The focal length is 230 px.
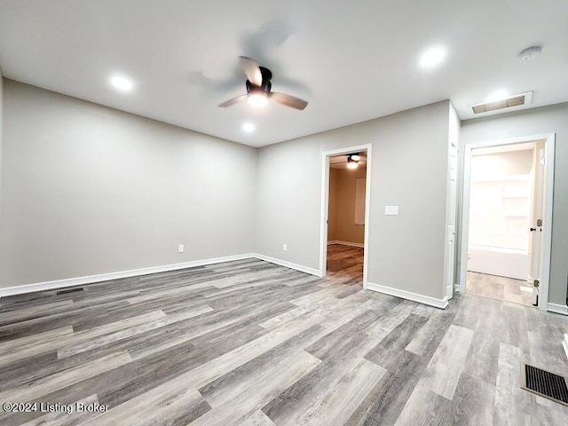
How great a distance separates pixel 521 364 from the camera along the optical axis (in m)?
1.91

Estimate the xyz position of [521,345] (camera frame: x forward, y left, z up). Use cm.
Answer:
(218, -224, -125)

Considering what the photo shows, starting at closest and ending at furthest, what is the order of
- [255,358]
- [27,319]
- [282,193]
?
[255,358] < [27,319] < [282,193]

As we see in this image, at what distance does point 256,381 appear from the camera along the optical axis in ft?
5.37

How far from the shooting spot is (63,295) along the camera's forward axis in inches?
118

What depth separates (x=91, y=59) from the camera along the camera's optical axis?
238 cm

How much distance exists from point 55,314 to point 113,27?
114 inches

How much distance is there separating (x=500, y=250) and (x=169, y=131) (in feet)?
22.2

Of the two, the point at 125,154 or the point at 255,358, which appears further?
the point at 125,154

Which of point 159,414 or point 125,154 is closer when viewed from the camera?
point 159,414

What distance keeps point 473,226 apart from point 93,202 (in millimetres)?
7675

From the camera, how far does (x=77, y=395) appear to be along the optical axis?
1462mm

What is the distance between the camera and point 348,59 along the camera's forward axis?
2.27 meters

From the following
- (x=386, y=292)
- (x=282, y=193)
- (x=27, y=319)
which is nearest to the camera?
(x=27, y=319)

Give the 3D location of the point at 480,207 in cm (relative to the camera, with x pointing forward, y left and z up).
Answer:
(546, -464, 14)

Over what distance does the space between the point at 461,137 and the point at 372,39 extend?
8.44 ft

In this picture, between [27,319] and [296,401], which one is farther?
[27,319]

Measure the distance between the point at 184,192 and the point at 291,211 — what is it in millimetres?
2161

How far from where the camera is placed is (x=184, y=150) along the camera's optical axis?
4453 millimetres

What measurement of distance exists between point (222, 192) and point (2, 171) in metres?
3.07

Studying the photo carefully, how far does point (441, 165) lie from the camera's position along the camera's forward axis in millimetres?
2988

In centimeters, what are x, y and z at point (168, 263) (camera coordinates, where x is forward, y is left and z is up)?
(428, 214, -93)

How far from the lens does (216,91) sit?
118 inches
